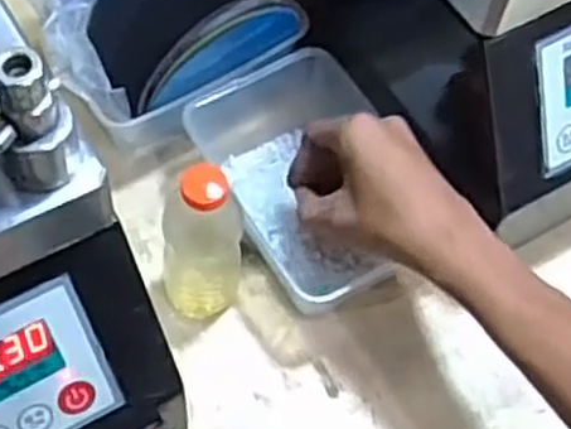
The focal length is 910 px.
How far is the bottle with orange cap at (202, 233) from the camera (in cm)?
56.9
